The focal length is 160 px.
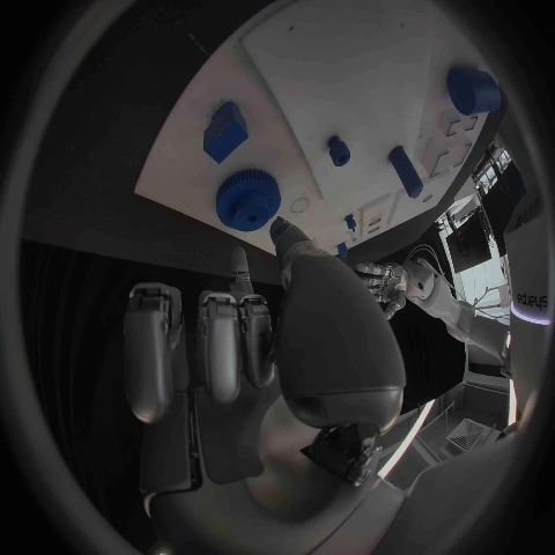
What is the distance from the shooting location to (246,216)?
0.132 m

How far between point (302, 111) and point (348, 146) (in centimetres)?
4.8

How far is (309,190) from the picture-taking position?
153 millimetres

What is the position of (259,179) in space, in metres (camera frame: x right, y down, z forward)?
(-0.012, -0.062, 0.114)

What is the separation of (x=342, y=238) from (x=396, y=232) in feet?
0.714

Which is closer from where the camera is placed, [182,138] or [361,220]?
[182,138]

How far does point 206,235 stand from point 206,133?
12.2cm

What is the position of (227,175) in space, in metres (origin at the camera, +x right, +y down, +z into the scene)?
(-0.038, -0.066, 0.113)

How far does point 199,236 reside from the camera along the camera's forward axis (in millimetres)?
177

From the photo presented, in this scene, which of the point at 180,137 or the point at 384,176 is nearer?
the point at 180,137

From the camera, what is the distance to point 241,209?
0.402 feet

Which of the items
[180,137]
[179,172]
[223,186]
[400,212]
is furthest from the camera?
[400,212]

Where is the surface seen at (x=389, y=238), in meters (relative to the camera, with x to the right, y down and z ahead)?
(0.343, -0.090, 0.383)

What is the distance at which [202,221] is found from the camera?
150 mm

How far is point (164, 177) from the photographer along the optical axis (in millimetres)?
92

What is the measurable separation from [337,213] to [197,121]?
193 mm

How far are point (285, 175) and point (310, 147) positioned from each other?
39 mm

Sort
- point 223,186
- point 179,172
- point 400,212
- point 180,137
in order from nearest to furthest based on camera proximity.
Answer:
point 180,137 < point 179,172 < point 223,186 < point 400,212

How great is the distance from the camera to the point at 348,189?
142 millimetres

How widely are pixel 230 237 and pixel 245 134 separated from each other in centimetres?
14.0

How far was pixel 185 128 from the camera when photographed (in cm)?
7.0

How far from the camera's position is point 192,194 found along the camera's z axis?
11.7cm

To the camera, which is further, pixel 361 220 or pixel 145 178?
pixel 361 220
